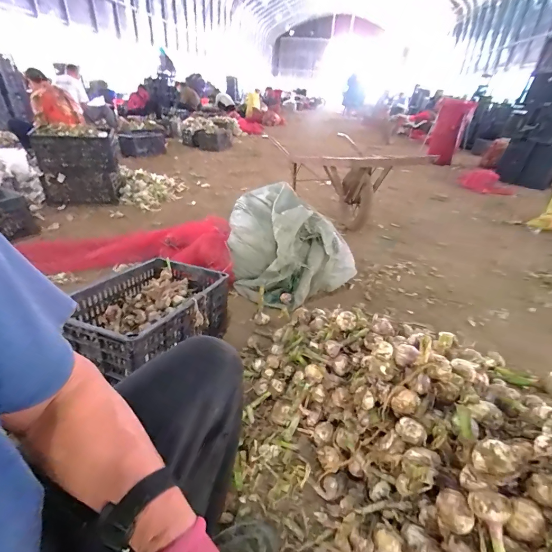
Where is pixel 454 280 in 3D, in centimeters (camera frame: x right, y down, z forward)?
(93.0, 2.3, 158.5)

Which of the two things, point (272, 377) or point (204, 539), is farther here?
point (272, 377)

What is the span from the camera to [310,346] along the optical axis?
926 mm

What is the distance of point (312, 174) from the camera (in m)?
2.386

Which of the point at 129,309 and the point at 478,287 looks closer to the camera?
the point at 129,309

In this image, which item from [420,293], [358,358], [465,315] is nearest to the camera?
[358,358]

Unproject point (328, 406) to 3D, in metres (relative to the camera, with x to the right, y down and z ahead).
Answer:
(0.138, 0.342, 0.799)

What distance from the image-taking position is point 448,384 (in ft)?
2.184

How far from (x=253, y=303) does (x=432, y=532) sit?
928 millimetres

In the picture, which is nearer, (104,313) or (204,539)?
(204,539)

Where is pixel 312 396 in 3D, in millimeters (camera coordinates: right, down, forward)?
(98, 324, 819)

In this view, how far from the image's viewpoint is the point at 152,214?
2447 millimetres

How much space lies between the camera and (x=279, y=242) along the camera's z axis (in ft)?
4.044

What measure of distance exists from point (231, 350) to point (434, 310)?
1.151m

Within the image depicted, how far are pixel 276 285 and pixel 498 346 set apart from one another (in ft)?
2.991

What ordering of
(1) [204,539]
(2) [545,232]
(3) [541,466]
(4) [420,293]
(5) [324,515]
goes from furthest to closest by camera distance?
1. (2) [545,232]
2. (4) [420,293]
3. (5) [324,515]
4. (3) [541,466]
5. (1) [204,539]

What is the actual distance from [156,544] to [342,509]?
20.53 inches

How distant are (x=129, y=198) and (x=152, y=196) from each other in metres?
0.174

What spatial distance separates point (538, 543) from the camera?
1.449 ft

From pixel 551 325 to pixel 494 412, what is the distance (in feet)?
3.168

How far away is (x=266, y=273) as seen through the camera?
1.330m

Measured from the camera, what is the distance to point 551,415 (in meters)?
0.560

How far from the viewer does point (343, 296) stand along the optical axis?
1413 millimetres
